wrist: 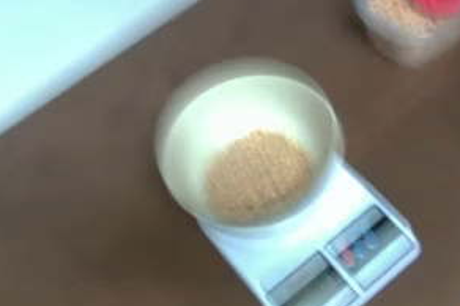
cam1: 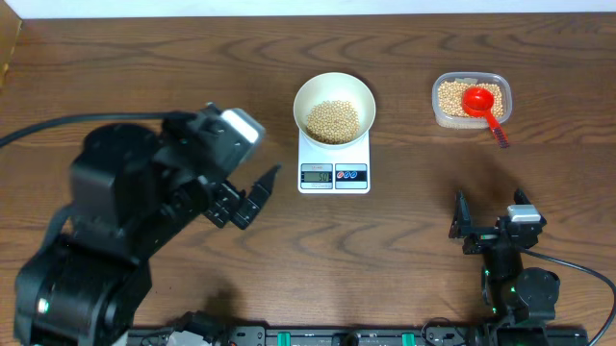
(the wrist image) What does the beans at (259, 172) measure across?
Approx. 0.115m

